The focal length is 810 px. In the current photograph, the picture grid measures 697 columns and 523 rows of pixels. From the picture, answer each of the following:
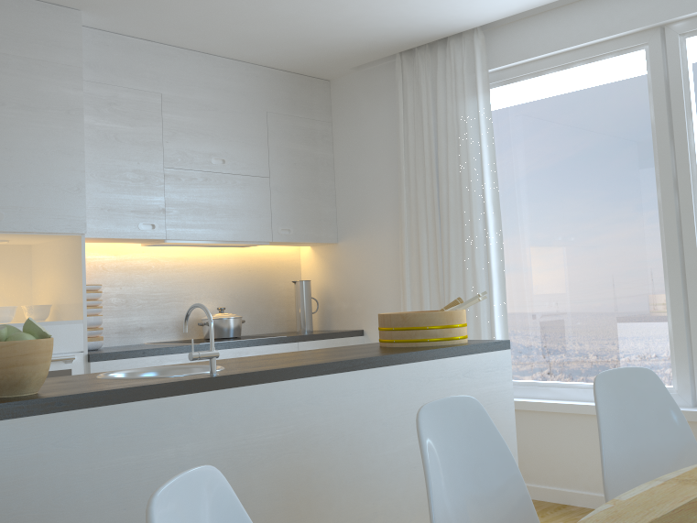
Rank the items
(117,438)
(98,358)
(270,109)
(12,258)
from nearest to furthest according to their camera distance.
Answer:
1. (117,438)
2. (98,358)
3. (12,258)
4. (270,109)

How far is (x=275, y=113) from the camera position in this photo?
17.4 ft

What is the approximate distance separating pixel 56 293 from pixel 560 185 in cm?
280

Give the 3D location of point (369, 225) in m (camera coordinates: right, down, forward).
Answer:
(0.14, -0.24, 5.42)

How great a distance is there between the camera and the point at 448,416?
2003 millimetres

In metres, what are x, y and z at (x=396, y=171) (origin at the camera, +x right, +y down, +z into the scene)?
(0.31, -0.58, 5.26)

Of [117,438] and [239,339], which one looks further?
[239,339]

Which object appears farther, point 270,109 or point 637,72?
point 270,109

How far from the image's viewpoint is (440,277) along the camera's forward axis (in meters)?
4.90

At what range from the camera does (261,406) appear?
2.47m

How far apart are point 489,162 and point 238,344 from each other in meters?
1.80

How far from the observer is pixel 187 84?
4.80 m

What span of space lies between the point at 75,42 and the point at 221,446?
258cm

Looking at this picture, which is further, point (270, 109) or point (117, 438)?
point (270, 109)

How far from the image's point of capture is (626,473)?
7.96ft

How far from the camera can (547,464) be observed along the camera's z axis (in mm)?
4515

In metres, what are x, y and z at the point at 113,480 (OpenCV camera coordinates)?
(-0.61, 0.56, 2.10)

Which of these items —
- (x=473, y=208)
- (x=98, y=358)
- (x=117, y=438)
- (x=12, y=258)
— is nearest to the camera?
(x=117, y=438)

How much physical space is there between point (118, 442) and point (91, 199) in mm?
2443

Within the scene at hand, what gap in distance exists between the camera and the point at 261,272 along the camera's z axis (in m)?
5.62

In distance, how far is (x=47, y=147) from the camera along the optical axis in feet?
12.9

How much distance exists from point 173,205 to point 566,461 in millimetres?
2608

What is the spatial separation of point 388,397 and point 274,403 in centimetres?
54
